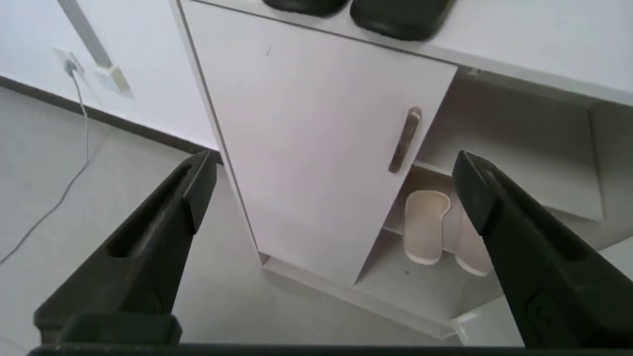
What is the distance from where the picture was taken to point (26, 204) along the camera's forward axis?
1100 mm

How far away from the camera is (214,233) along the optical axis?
104.4 centimetres

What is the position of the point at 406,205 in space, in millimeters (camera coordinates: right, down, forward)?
(191, 59, 671)

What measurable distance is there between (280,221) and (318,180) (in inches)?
7.91

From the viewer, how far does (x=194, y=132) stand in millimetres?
1072

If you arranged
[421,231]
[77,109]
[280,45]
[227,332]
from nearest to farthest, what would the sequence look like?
[280,45]
[421,231]
[227,332]
[77,109]

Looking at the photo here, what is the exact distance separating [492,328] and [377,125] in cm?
53.5

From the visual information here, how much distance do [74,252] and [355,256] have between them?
929 millimetres

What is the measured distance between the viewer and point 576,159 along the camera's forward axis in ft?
1.571

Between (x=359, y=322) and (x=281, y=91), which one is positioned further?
(x=359, y=322)

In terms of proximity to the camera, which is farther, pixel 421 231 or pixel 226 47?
pixel 421 231

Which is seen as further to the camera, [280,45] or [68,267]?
[68,267]

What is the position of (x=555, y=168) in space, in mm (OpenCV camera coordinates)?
(355, -12, 469)

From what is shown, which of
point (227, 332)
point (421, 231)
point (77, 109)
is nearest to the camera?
point (421, 231)

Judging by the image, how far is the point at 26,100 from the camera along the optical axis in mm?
1327

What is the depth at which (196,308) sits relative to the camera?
93.5 centimetres

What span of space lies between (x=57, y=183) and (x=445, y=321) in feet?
4.378

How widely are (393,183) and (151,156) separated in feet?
3.437

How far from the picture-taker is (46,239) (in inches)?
40.84

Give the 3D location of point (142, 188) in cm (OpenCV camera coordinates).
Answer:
(-60.2, 4.0, 111.9)

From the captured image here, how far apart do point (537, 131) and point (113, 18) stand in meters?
0.969

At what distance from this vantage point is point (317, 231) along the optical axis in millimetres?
618

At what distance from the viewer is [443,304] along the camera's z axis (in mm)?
799
